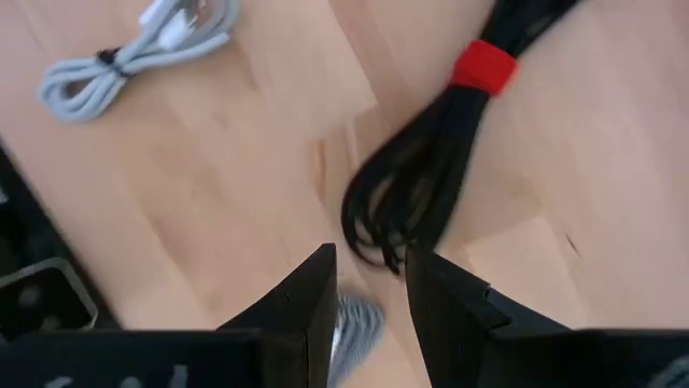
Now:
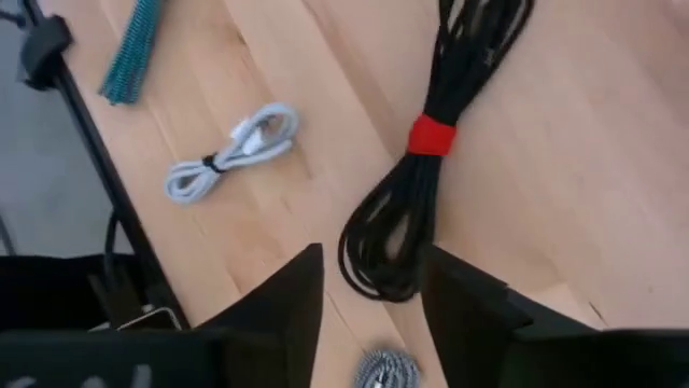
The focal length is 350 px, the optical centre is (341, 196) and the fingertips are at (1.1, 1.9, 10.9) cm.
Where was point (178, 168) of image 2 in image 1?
[60, 69]
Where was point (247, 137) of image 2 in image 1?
[165, 23]
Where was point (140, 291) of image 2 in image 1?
[18, 250]
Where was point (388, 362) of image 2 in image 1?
[350, 309]
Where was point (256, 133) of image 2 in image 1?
[179, 17]
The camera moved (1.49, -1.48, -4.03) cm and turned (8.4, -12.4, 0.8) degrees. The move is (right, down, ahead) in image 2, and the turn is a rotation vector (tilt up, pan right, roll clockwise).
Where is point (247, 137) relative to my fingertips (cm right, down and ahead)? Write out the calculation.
In image 1: (165, 23)
Lens distortion: small
Without the rotation = (165, 23) rotated by (-8.4, 12.4, -0.8) degrees = (257, 95)
Parallax in y = 95 - 137 = -42 px
Pixels from centre = 95 - 196 = -101 px
Depth = (focal length * move down - pixels from centre * move ahead) / parallax = (350 * (-1.48) - (-101) * (-4.03)) / (-42) = (-518 - 407.03) / (-42) = -925.03 / (-42) = 22.0 cm
Right of the camera = (x - centre x) * depth / focal length = (247 - 341) * 22.0 / 350 = -5.9 cm
Down from the camera = (y - centre y) * depth / focal length = (137 - 196) * 22.0 / 350 = -3.7 cm
Offset = (right, down, depth) - fingertips = (-5.9, -3.7, 22.0) - (1.1, 1.9, 10.9) = (-7.0, -5.6, 11.1) cm
Would the fingertips close on that exact spot? no
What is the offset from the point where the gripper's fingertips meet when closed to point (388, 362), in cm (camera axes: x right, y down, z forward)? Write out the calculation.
In image 1: (350, 309)
Lens distortion: small
Without the rotation = (350, 309) rotated by (-8.4, 12.4, -0.8) degrees = (433, 373)
Parallax in x = 433 - 388 = 45 px
Pixels from centre = 433 - 341 = 92 px
Depth = (focal length * move right - pixels from centre * move ahead) / parallax = (350 * 1.49 - 92 * (-4.03)) / 45 = (521.5 - (-370.76)) / 45 = 892.26 / 45 = 19.8 cm
Right of the camera = (x - centre x) * depth / focal length = (388 - 341) * 19.8 / 350 = 2.7 cm
Down from the camera = (y - centre y) * depth / focal length = (362 - 196) * 19.8 / 350 = 9.4 cm
Offset = (right, down, depth) - fingertips = (2.7, 9.4, 19.8) - (1.1, 1.9, 10.9) = (1.6, 7.5, 8.9) cm
Would the fingertips close on that exact spot? no
